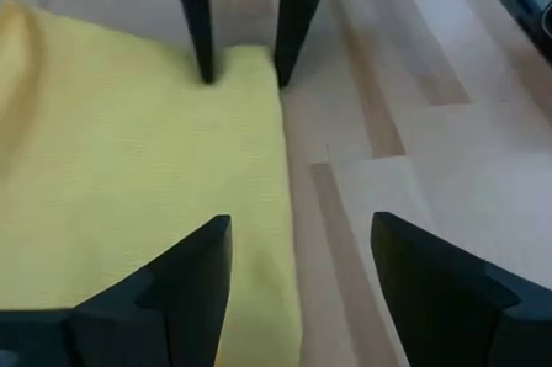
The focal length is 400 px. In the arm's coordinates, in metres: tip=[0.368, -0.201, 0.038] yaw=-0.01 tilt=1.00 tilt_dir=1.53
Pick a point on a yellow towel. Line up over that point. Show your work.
Yellow towel: pixel (78, 153)
Going straight down, the gripper lands at: (287, 280)
Error right in the image ≈ -0.085 m
Error up in the image ≈ 0.050 m
Image right, in the arm's axes = (cos(yaw), sin(yaw)) = (cos(-0.01), sin(-0.01)) = (1.000, -0.010)
Image up, in the arm's axes = (-sin(yaw), cos(yaw)) = (0.010, 1.000)
Move = error right × image right + error up × image up = -0.085 × (1.000, -0.010) + 0.050 × (0.010, 1.000) = (-0.085, 0.051) m
Target = tip + move = (0.368, -0.201) + (-0.085, 0.051) = (0.283, -0.150) m
Distance to move = √((-0.085)² + 0.051²) = 0.099 m
Already lined up (within 0.02 m)? 0.099 ≥ 0.02, so no
